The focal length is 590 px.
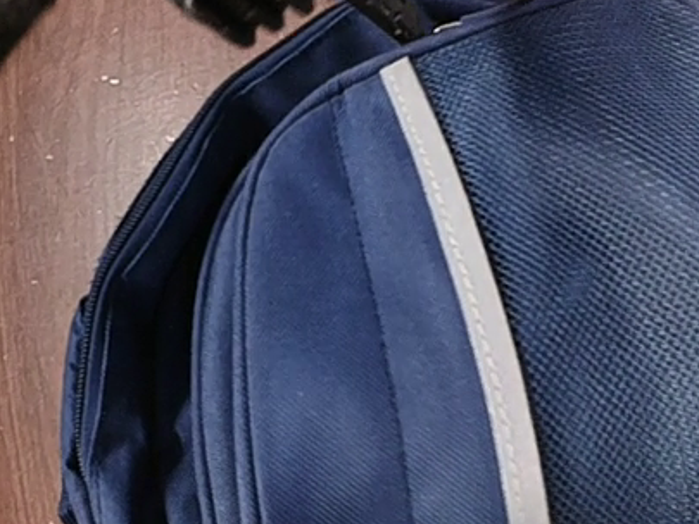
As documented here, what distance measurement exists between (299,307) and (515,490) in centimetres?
7.0

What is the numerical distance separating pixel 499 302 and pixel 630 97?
6.1 cm

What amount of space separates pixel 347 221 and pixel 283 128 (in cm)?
3.5

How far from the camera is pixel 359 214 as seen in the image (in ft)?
0.501

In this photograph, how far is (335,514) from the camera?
0.136 meters

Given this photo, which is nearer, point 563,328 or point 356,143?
point 563,328

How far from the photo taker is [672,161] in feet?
0.408

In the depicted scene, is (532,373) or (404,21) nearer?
(532,373)

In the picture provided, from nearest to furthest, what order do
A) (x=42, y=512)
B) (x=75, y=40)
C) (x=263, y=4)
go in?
1. (x=263, y=4)
2. (x=42, y=512)
3. (x=75, y=40)

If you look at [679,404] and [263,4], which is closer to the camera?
[263,4]

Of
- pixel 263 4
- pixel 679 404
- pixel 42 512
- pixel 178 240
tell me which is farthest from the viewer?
pixel 42 512

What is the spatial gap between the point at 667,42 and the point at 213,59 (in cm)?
19.6

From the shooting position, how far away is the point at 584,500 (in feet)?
0.386

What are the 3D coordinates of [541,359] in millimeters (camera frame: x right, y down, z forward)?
(44, 22, 127)

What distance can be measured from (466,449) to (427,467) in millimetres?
11

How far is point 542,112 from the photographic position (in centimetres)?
13.7

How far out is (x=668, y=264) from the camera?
0.120 meters

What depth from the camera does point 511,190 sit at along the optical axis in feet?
0.447

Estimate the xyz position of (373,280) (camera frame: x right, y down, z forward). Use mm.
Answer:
(6, 5, 149)

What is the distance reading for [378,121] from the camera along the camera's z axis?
0.499 ft

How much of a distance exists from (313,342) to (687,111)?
0.366ft

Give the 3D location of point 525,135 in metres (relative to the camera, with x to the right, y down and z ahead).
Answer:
(0.043, -0.031, 0.137)

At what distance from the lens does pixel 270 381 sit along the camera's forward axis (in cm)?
14.7
